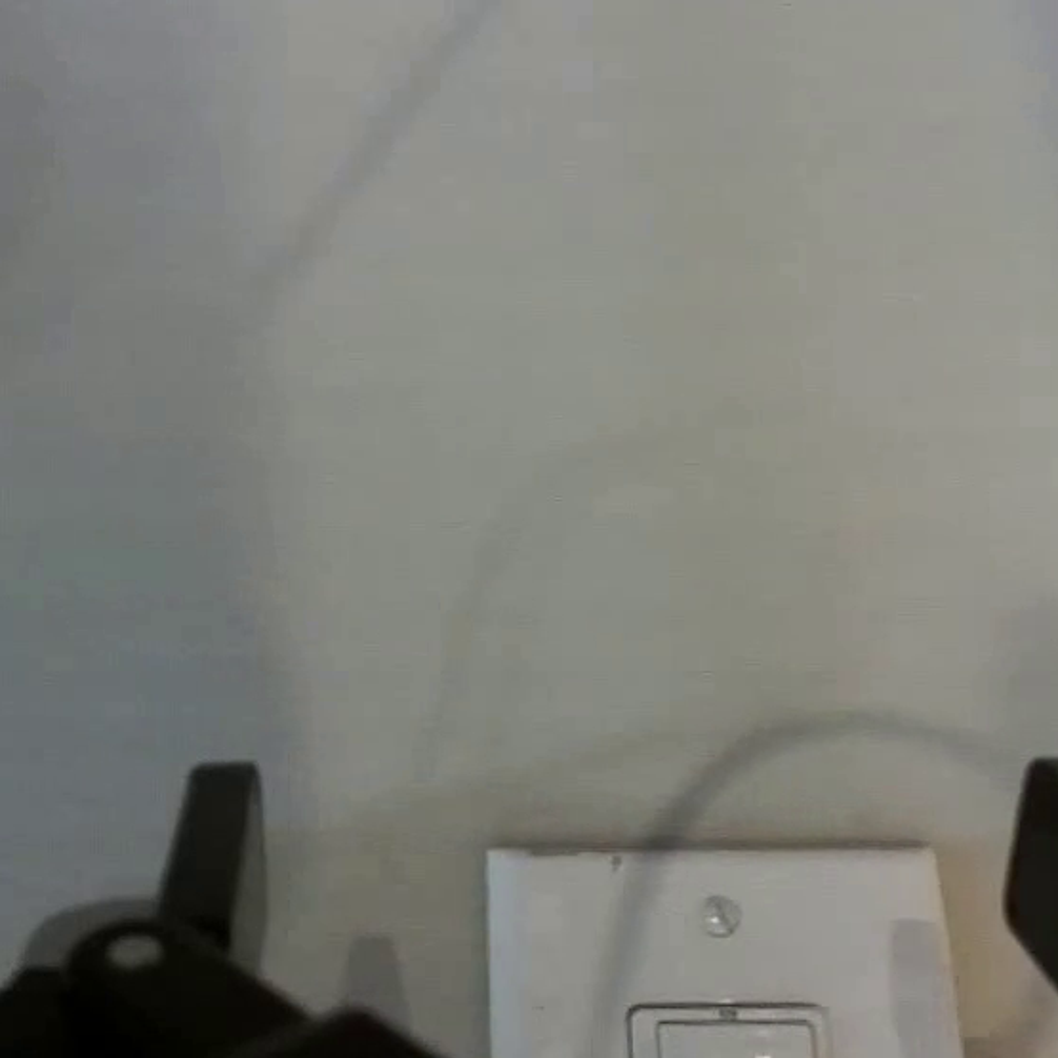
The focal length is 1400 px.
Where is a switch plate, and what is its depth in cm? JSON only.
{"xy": [717, 967], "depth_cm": 24.3}
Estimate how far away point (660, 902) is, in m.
0.248
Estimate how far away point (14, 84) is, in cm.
30.7
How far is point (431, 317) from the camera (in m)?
0.289
